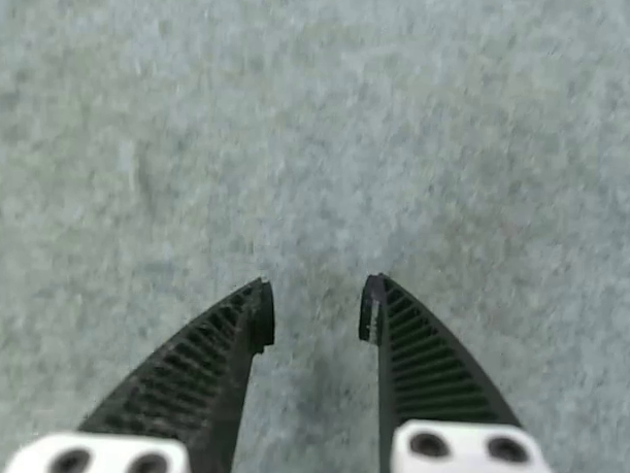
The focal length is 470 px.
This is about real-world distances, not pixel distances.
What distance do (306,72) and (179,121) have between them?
0.164 ft

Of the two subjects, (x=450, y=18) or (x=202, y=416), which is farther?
(x=450, y=18)

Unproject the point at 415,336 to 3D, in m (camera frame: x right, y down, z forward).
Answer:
(0.023, 0.023, 0.106)

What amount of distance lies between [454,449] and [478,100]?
14.6 centimetres

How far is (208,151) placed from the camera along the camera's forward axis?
0.526 feet

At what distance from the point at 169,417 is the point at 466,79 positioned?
6.36 inches

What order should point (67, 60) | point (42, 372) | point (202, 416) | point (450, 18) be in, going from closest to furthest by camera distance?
point (202, 416) < point (42, 372) < point (67, 60) < point (450, 18)

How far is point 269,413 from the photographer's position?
14.5 centimetres

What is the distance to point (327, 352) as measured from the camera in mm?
152

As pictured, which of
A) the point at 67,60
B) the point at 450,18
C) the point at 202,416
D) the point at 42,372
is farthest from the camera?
the point at 450,18

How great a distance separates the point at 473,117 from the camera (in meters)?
0.181

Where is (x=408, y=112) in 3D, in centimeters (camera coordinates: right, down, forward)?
(3.6, -4.7, 17.7)

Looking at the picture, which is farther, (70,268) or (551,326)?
(551,326)

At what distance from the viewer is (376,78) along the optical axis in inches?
7.02

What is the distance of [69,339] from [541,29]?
8.41 inches

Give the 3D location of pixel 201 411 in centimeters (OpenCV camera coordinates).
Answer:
(-2.2, 3.4, 9.0)

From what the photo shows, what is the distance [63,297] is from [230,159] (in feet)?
0.222

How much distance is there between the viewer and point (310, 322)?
0.153 metres

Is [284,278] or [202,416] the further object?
[284,278]

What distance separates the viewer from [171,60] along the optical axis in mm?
166

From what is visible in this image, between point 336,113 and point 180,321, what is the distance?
9.1 centimetres

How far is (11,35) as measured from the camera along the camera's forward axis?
0.519 ft

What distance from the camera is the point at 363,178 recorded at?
0.168m
